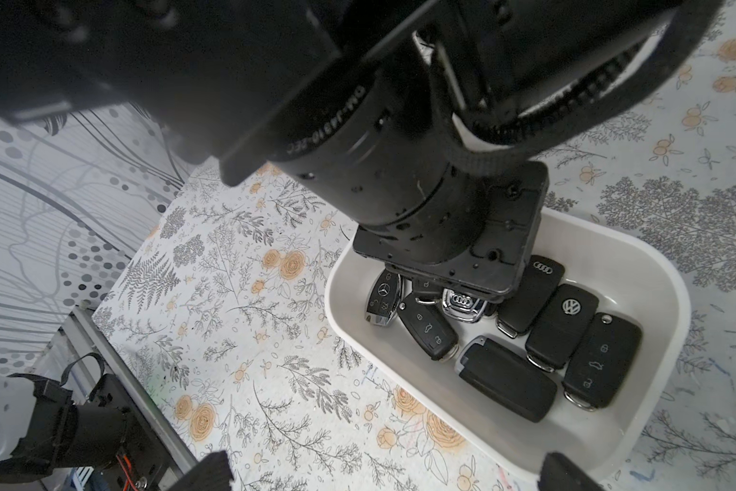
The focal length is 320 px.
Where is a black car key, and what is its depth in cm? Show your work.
Position in the image: (604, 355)
Edges: (577, 405), (623, 320)
Apparent size = √((623 − 577)² + (405 − 320)²) = 97 px
True size ≈ 6.9 cm
Distance from the camera = focal length × true size ÷ apparent size = 320 × 6.9 ÷ 97 = 22.8 cm
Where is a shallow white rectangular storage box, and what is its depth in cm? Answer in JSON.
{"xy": [610, 262], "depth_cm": 23.6}
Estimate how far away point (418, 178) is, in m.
0.12
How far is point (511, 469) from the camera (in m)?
0.19
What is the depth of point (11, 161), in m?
0.48
